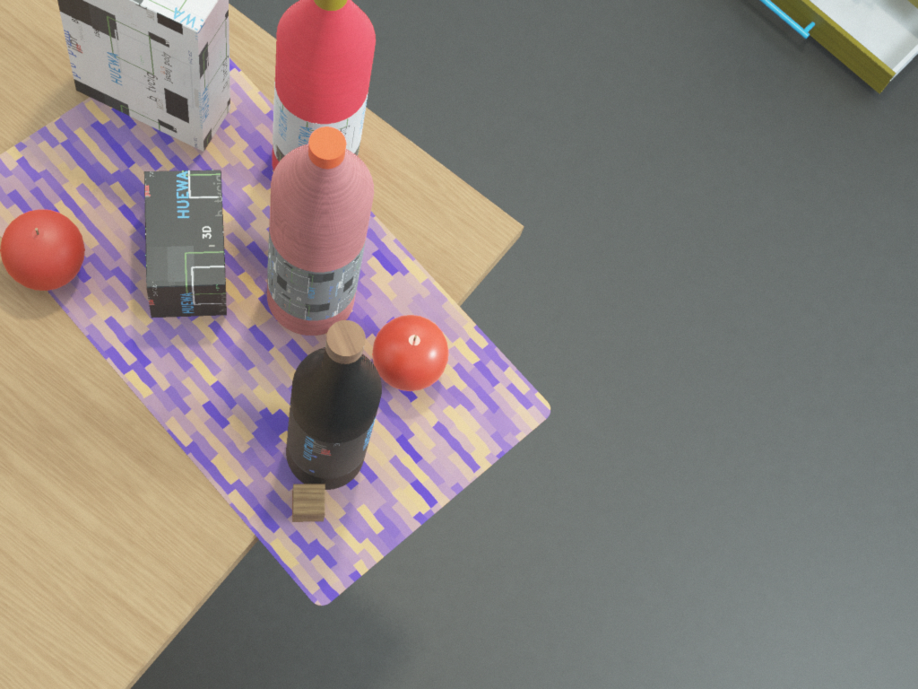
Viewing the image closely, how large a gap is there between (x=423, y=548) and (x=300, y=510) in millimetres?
907

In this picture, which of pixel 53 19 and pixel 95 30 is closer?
pixel 95 30

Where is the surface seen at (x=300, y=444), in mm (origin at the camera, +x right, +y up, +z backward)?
(-140, -88, -1258)

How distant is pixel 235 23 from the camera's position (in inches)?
60.27

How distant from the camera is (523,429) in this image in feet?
4.620

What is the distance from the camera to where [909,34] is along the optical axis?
2669mm

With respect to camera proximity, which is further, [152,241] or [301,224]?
[152,241]

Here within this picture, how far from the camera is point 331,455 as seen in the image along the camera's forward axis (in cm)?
125.2

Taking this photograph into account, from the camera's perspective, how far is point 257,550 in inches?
85.36

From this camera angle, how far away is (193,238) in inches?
53.17

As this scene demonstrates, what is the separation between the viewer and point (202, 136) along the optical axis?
1.441 metres

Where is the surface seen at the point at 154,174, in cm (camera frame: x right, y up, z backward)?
(-29.3, 16.4, -136.9)

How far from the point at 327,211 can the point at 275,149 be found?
265 millimetres

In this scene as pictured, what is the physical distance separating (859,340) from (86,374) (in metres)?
1.502

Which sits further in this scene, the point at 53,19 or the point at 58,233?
the point at 53,19

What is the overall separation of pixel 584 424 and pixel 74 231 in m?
1.141

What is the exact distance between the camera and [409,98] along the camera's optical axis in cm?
249.2

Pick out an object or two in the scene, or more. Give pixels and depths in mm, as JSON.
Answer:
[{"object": "block", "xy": [308, 502], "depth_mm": 1321}]
